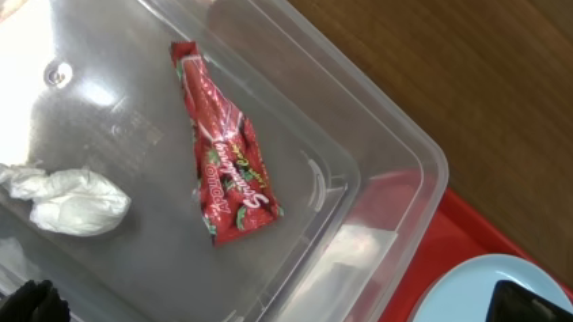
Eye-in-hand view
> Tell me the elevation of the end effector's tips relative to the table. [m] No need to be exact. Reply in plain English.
The tips are 0.21 metres up.
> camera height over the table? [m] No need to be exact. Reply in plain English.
It's 0.31 metres up.
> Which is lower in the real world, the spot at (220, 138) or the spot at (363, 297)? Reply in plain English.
It's the spot at (220, 138).
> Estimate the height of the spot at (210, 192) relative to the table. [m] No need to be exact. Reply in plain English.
Its height is 0.02 metres.
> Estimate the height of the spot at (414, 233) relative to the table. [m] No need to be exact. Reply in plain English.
It's 0.10 metres up.
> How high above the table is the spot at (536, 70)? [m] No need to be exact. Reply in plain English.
It's 0.00 metres up.
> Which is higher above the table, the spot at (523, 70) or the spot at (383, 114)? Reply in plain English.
It's the spot at (383, 114).
